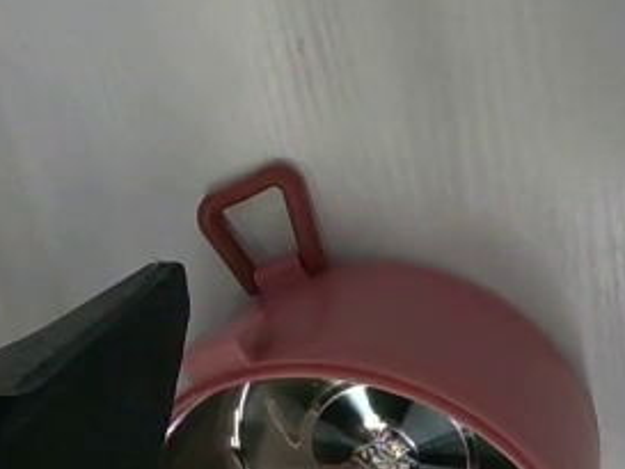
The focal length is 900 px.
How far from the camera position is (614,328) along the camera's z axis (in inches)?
10.95

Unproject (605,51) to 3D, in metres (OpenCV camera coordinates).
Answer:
(0.083, -0.052, 0.245)

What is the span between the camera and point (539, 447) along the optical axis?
23.6 cm

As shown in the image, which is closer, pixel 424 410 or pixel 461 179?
pixel 461 179

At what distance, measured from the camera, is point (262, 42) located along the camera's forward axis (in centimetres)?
27.7

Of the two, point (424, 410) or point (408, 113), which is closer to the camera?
point (408, 113)

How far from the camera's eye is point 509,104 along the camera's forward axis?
0.854 feet

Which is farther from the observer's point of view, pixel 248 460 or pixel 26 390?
pixel 248 460

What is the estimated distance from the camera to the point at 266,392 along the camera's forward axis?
318mm

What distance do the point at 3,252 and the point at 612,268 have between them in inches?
8.49

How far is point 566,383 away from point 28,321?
0.198m

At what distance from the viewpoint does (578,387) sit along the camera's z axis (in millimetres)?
283

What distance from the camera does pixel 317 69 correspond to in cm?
27.5

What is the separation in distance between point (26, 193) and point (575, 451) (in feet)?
0.671

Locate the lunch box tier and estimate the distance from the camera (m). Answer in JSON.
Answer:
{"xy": [461, 321], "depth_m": 0.265}

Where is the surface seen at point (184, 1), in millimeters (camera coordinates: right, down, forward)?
(-39, -72, 280)

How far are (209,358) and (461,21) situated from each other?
0.388 ft

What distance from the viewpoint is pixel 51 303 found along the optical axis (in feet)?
1.127
